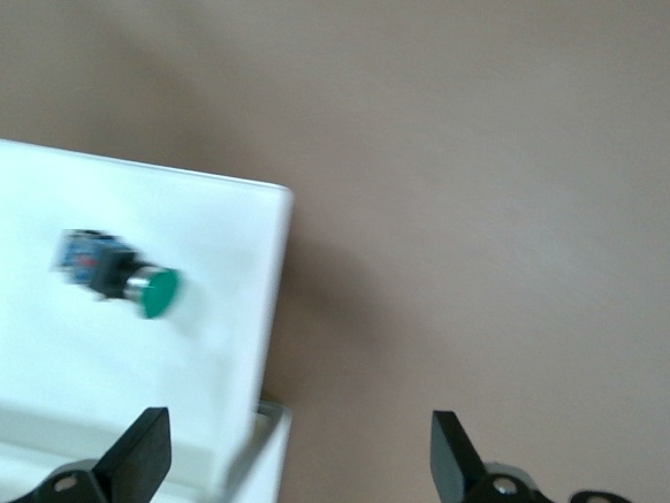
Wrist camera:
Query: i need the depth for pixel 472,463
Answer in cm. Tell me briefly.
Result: 11.5 centimetres or so.
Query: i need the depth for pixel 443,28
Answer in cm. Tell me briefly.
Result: 35.5 centimetres or so.
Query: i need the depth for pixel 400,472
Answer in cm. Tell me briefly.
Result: 38.2 centimetres or so.
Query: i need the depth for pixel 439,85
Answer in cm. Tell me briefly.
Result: 35.9 centimetres or so.
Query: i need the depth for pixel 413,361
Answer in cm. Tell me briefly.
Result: 37.4 centimetres or so.
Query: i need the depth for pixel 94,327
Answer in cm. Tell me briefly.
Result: 33.4 centimetres or so.
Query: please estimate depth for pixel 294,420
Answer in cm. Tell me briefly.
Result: Roughly 39.3 centimetres from the viewpoint.
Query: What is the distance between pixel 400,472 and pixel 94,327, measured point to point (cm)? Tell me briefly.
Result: Estimated: 27.8 centimetres.
